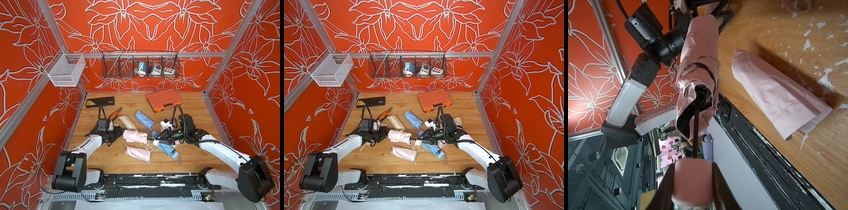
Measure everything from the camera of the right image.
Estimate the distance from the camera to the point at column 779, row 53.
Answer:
22.8 centimeters
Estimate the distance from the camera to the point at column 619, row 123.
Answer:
36.3 centimeters
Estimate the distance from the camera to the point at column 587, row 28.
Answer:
44.3 centimeters
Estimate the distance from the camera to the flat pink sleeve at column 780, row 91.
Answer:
19.0 centimeters
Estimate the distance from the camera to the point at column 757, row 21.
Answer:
25.7 centimeters
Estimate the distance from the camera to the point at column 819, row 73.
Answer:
18.2 centimeters
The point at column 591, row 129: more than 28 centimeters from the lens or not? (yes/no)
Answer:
Yes
